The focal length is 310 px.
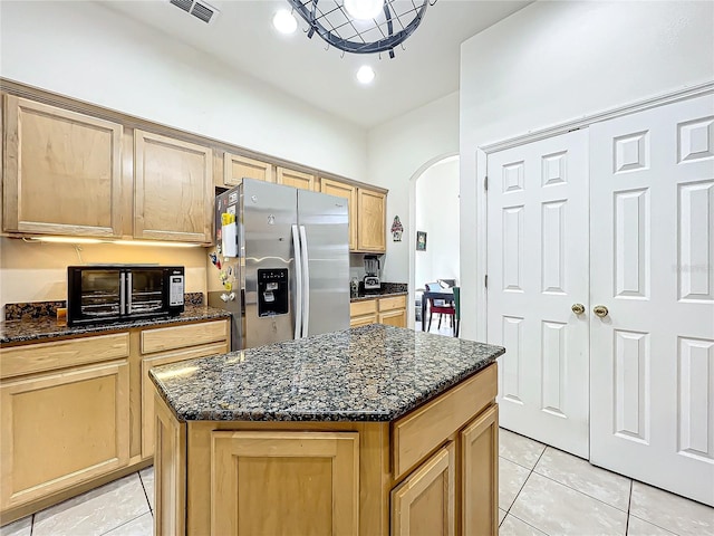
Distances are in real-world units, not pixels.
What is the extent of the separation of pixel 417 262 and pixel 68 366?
6062mm

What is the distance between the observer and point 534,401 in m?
2.20

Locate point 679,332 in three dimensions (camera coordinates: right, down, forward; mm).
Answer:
(1711, 340, 1666)

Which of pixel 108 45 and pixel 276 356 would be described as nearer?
pixel 276 356

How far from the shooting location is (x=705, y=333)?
1.61 meters

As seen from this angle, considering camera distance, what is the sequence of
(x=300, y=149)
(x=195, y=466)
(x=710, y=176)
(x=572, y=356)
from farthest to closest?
(x=300, y=149) → (x=572, y=356) → (x=710, y=176) → (x=195, y=466)

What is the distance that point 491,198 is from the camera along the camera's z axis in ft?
7.84

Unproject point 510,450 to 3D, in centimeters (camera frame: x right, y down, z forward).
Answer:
(103, 123, 211)

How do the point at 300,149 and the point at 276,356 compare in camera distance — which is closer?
the point at 276,356

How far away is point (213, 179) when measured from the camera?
254cm

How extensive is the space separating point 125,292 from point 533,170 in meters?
2.77

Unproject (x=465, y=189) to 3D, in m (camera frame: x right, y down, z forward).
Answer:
(0.88, -0.64, 2.54)

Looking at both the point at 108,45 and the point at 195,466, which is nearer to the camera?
the point at 195,466

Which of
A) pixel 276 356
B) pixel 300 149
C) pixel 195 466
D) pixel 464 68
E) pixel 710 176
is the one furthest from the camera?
pixel 300 149

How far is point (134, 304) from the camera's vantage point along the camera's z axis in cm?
195

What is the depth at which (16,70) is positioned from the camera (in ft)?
6.42

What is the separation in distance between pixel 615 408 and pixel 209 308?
2.86 meters

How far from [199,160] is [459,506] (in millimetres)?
2645

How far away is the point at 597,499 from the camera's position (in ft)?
5.46

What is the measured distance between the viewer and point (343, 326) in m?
2.82

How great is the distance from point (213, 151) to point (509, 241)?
2.40 metres

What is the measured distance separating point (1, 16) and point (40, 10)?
8.3 inches

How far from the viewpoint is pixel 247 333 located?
7.20 feet
